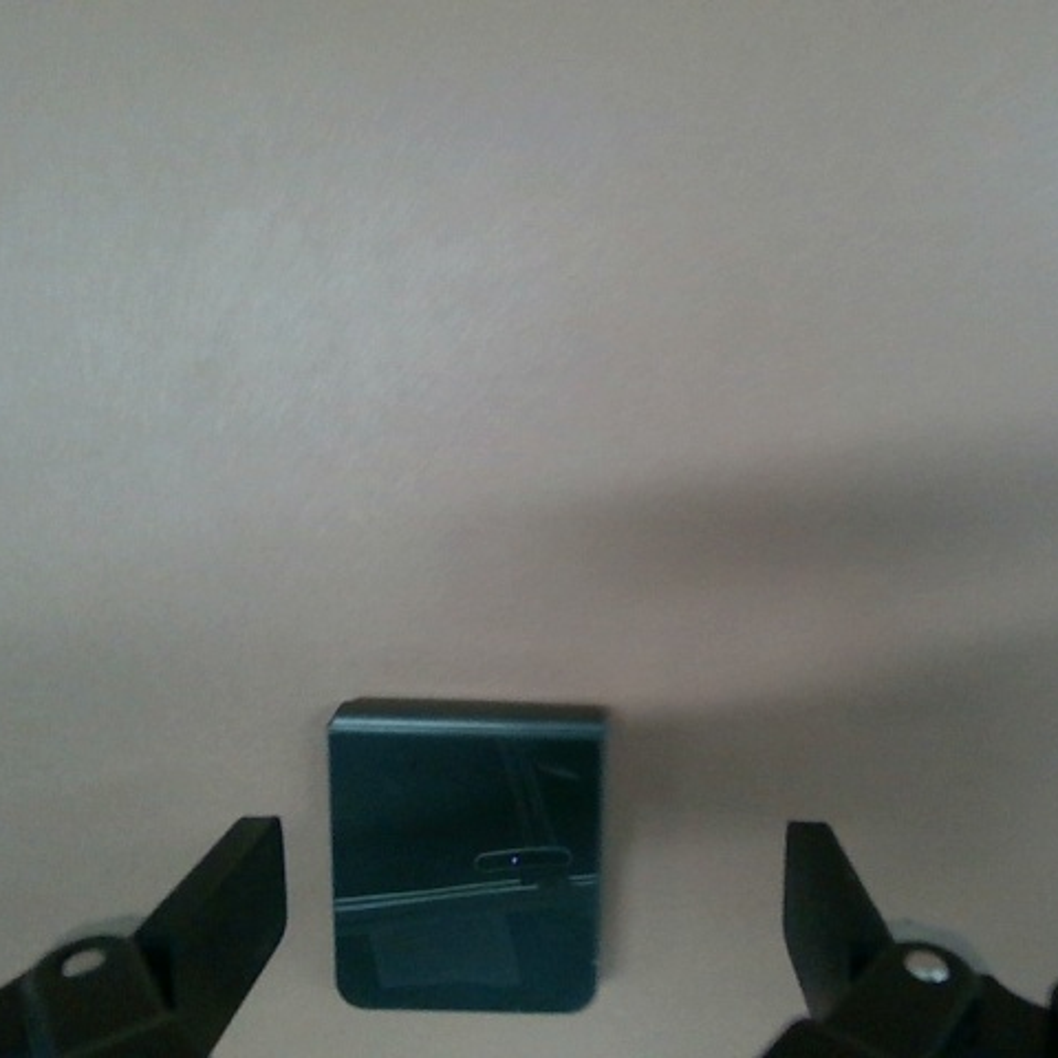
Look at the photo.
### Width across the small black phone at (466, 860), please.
71 mm.

